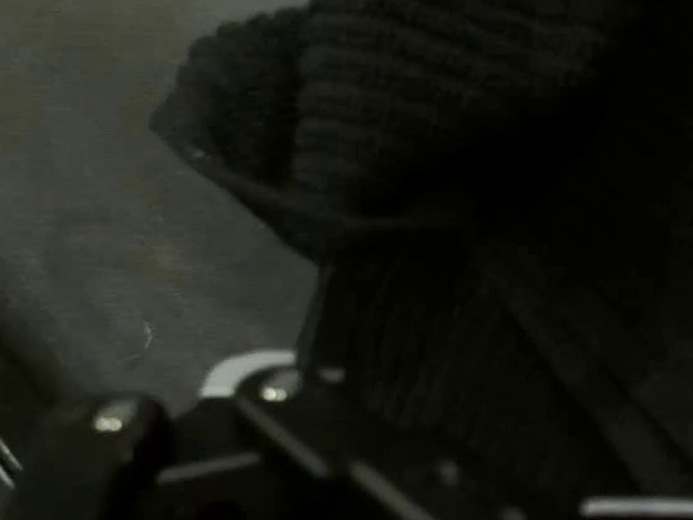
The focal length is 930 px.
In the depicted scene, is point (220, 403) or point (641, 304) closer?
point (220, 403)

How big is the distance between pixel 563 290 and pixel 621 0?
0.07 meters

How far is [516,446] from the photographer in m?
0.21

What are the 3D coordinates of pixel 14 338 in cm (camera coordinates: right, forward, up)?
(-12.4, 36.9, -2.9)

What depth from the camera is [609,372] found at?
197mm

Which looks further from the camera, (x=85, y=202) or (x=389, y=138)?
(x=85, y=202)

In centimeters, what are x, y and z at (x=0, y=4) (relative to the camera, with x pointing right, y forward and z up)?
(-13.2, 37.0, 9.9)

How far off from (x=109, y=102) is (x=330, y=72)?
0.17m

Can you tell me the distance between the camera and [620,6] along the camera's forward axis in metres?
0.17

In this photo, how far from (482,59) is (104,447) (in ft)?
0.35

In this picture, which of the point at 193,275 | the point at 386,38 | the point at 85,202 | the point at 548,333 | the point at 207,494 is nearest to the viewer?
the point at 207,494

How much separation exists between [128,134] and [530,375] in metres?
0.18

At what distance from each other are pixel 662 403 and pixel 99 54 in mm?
232

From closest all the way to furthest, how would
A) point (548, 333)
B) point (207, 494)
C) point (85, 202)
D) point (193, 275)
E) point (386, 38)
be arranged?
point (207, 494), point (386, 38), point (548, 333), point (193, 275), point (85, 202)

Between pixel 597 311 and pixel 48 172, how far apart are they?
0.750 feet

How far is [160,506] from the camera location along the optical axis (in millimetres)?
109

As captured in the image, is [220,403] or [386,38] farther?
[386,38]

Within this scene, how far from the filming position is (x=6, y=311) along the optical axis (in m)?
0.37

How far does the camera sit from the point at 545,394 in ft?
0.69

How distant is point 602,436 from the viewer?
19.9 centimetres

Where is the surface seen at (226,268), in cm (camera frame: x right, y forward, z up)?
(-3.7, 29.7, -0.2)

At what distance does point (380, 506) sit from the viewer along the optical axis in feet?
0.30

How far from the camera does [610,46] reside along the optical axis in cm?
17.4
